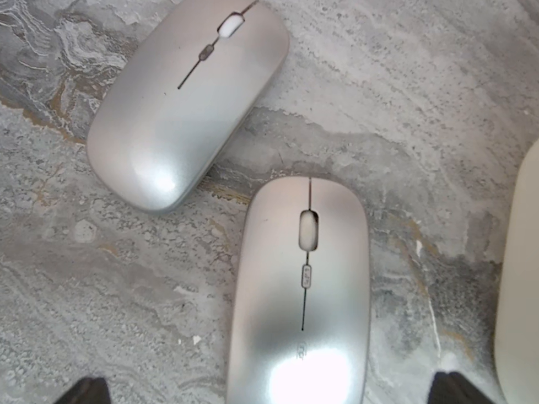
> left or right of the jaws: the silver mouse near (199,69)
Format: JSON
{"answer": "left"}
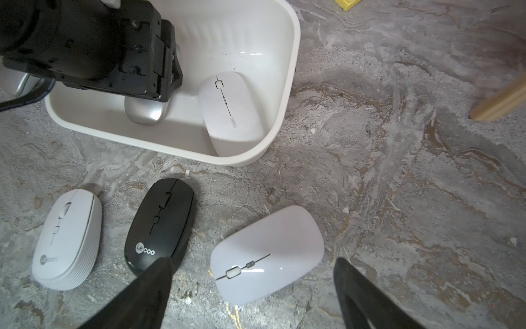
> left or right of the jaws: the black mouse near (159,231)
Format: JSON
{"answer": "left"}
